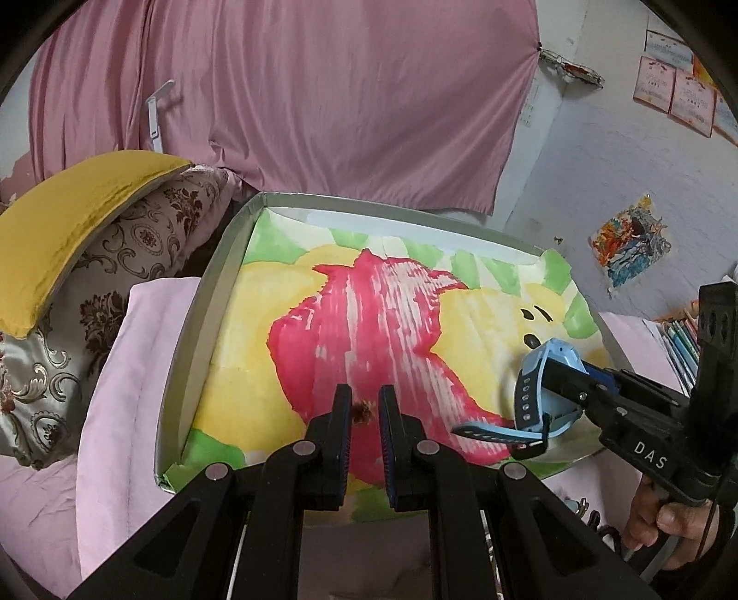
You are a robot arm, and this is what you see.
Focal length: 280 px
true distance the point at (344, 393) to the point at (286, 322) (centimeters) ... 8.5
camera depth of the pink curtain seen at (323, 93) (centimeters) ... 80.9
